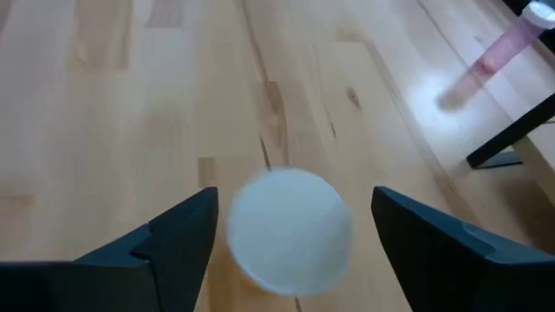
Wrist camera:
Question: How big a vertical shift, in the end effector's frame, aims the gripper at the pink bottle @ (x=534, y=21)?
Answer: 3.1 in up.

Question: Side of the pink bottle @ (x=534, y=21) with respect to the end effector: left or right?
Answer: Right.

